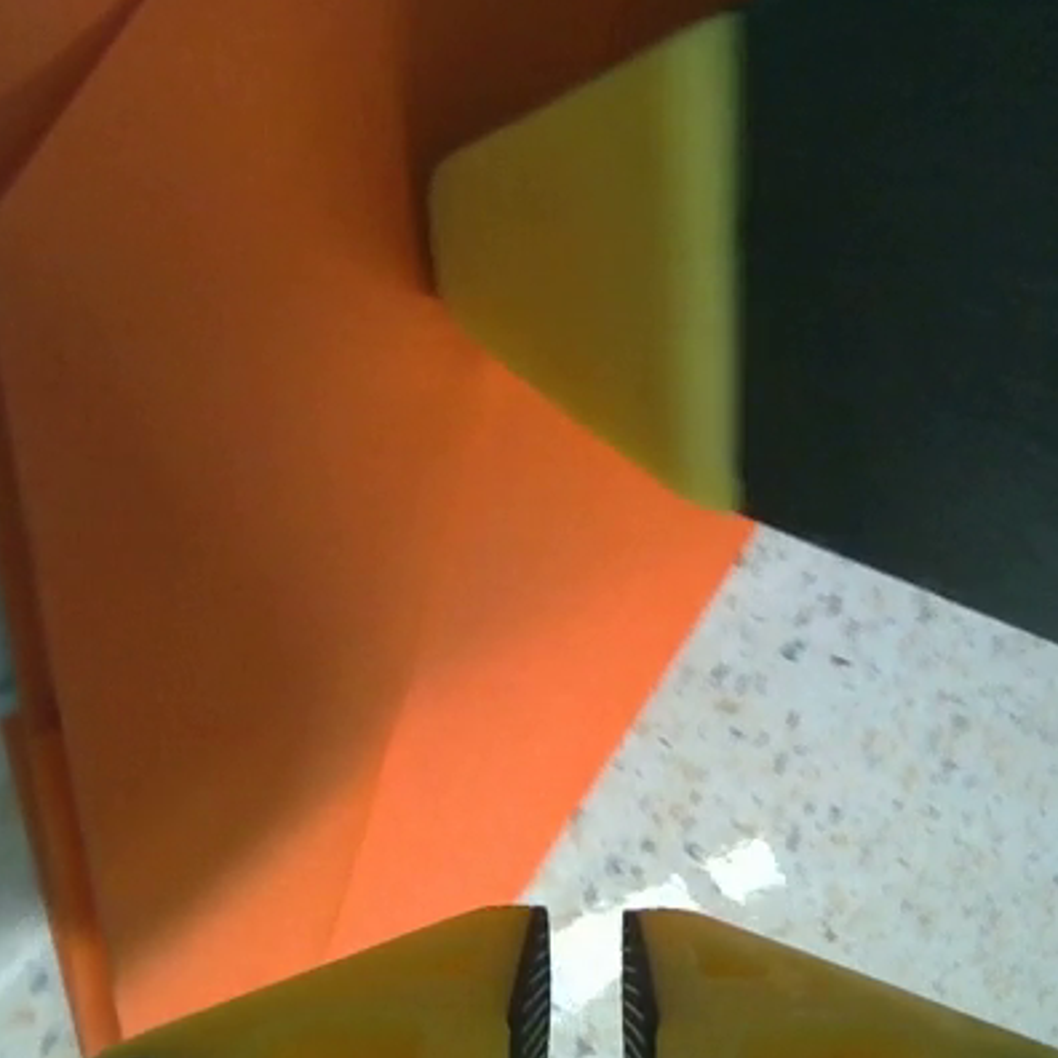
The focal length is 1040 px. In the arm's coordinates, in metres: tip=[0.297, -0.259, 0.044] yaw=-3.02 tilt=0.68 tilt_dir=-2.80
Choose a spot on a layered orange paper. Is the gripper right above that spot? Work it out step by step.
Layered orange paper: pixel (348, 613)
Where the gripper would land: (402, 797)
Offset right in the image ≈ -0.004 m
Offset up in the image ≈ 0.024 m
Image right, in the arm's axes = (cos(yaw), sin(yaw)) = (cos(-3.02), sin(-3.02)) = (-0.993, -0.121)
Image up, in the arm's axes = (-sin(yaw), cos(yaw)) = (0.121, -0.993)
Move = offset right × image right + offset up × image up = -0.004 × (-0.993, -0.121) + 0.024 × (0.121, -0.993) = (0.007, -0.023) m
Goal = tip + move = (0.297, -0.259) + (0.007, -0.023) = (0.304, -0.282) m
Length of the move = √(0.007² + (-0.023)²) = 0.024 m
Lined up (within 0.02 m)? 0.024 ≥ 0.02, so no
